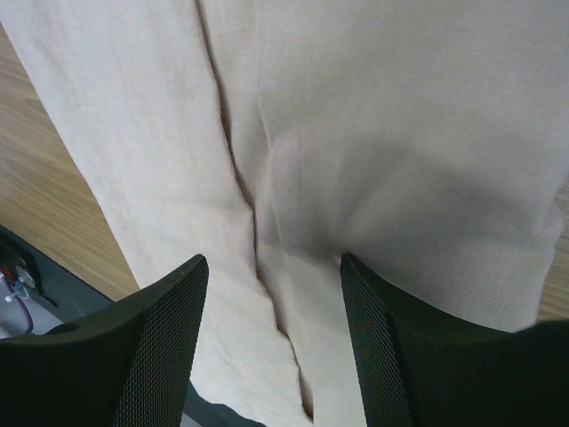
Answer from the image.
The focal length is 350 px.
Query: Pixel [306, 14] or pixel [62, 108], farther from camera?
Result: pixel [62, 108]
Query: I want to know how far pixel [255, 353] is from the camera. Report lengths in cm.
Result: 22.7
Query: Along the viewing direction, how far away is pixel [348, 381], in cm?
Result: 19.1
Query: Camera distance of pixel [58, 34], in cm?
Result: 16.7
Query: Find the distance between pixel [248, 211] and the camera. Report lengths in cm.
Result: 16.4
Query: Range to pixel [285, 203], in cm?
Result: 14.7
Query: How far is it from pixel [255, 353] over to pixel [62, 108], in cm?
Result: 18.8
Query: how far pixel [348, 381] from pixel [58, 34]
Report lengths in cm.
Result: 23.1
